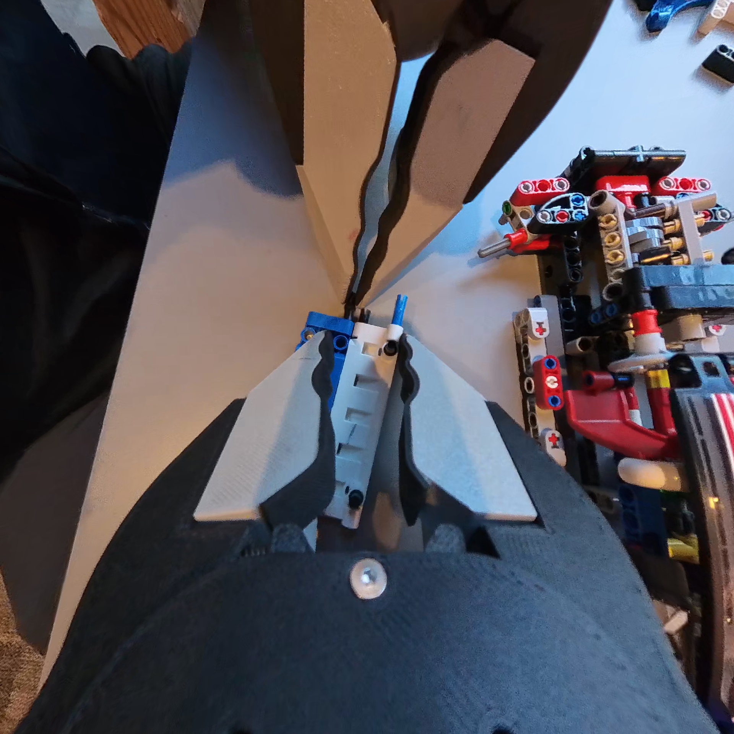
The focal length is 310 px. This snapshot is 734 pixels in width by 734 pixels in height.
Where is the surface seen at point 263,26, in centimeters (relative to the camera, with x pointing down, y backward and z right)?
(-8.4, -7.6, -2.6)

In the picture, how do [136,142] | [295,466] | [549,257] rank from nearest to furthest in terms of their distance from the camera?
[295,466] → [549,257] → [136,142]

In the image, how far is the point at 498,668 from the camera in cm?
4.1

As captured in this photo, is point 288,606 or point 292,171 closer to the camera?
point 288,606

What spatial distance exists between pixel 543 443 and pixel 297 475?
0.112 m

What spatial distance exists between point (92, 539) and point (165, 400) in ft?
0.223

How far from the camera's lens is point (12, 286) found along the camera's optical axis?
16.1 cm

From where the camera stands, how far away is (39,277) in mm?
169

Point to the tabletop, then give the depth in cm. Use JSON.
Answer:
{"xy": [222, 278], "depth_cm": 16.2}

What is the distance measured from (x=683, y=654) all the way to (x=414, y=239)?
145 mm

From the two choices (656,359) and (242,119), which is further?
(242,119)

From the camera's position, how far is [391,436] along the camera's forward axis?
14.8 centimetres

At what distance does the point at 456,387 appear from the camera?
0.328ft

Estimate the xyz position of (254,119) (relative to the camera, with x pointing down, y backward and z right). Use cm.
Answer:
(-14.3, -17.9, -6.5)

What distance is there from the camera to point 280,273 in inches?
6.39

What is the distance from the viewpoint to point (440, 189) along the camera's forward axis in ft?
0.356

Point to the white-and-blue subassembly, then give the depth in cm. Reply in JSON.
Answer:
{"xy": [357, 401], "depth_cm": 14.2}

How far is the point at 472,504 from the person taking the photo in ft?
0.213

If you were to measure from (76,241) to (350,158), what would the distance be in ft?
0.598
